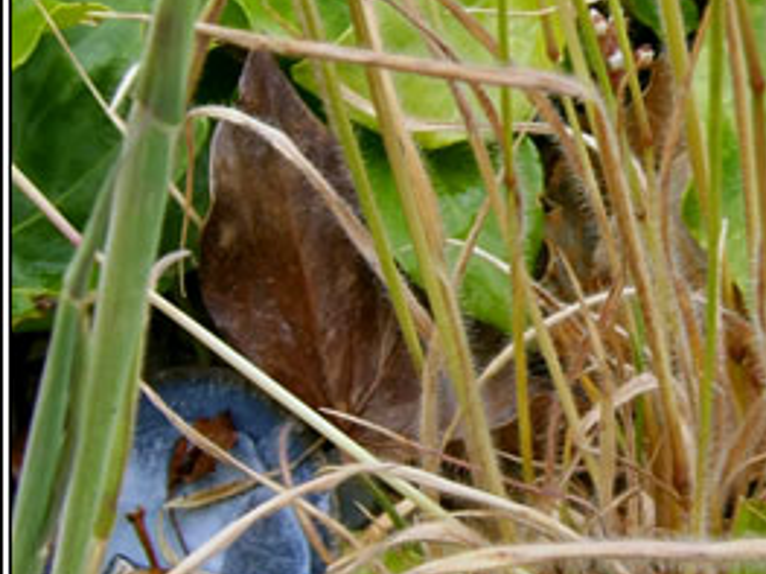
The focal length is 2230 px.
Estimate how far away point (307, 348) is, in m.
0.406
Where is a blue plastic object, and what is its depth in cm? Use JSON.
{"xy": [251, 549], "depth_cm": 40.3}
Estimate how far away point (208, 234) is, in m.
0.413
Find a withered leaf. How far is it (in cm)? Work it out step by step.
Position in the image: (304, 272)
Edges: (243, 71), (385, 447)
Size in pixels = √((385 − 243)² + (447 − 71)²) = 402 px
Physical size ≈ 7.4 cm
Depth = focal length × physical size ÷ size in pixels = 2230 × 7.4 ÷ 402 = 41.0 cm
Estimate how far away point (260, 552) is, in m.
0.403
